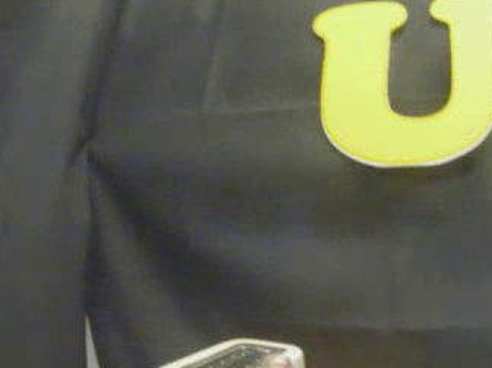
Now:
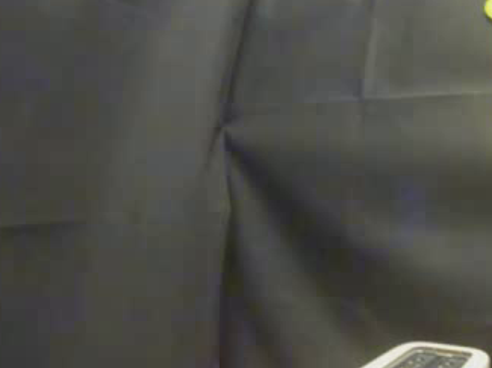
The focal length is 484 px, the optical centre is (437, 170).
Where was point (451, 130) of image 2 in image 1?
[280, 143]
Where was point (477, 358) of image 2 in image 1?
[291, 353]
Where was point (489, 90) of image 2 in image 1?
[313, 103]
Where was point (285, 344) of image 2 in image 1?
[143, 342]
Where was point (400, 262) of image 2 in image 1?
[235, 267]
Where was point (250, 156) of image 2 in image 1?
[109, 169]
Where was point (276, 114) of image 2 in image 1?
[130, 130]
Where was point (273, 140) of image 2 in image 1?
[127, 154]
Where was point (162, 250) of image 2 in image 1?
[33, 258]
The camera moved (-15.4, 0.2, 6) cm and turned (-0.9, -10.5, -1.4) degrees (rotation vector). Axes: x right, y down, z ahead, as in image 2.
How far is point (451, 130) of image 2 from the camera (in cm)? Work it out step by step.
In image 1: (280, 143)
Lens distortion: too large to triangulate
Depth by eye ~ 81.4 cm
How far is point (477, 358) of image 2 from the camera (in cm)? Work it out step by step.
In image 1: (291, 353)
Lens distortion: too large to triangulate
Depth by eye ~ 55.7 cm
